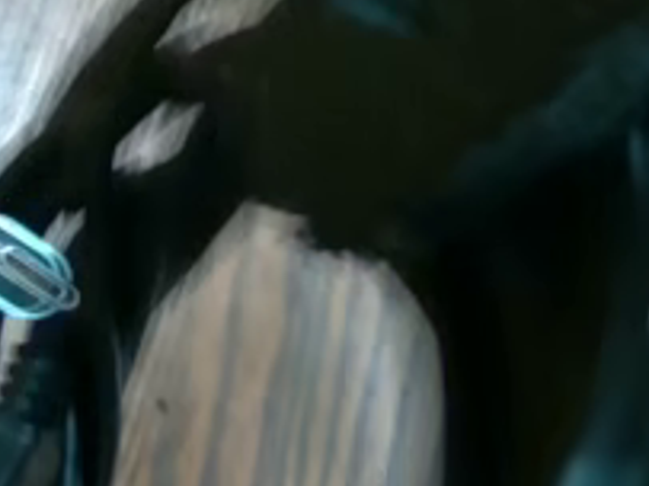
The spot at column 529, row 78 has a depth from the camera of 2.6 inches.
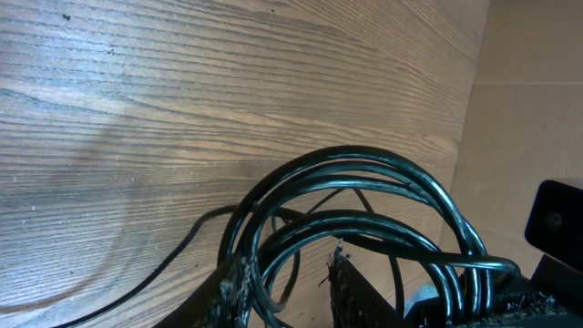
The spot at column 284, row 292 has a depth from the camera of 16.2 inches.
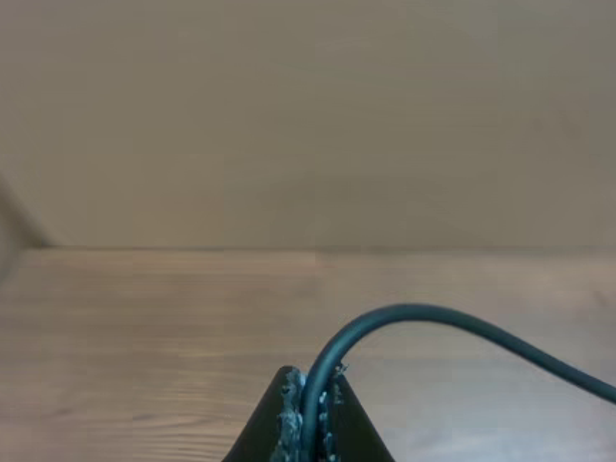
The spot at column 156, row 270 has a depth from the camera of 27.9 inches.
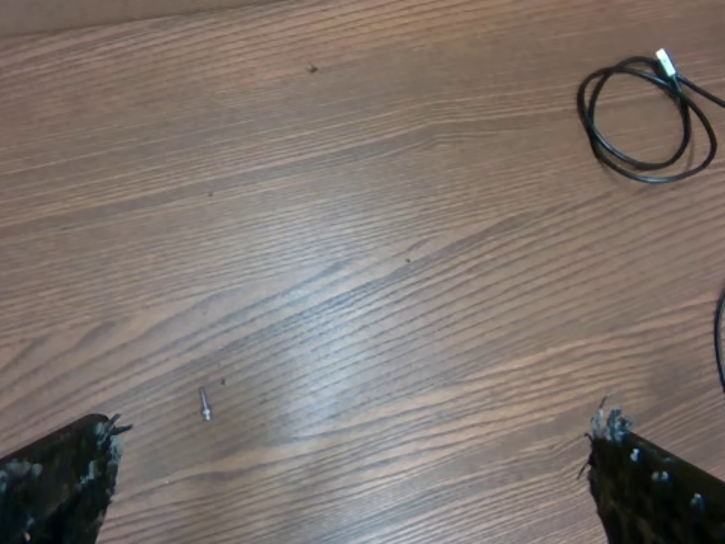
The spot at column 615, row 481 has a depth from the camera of 3.4 inches.
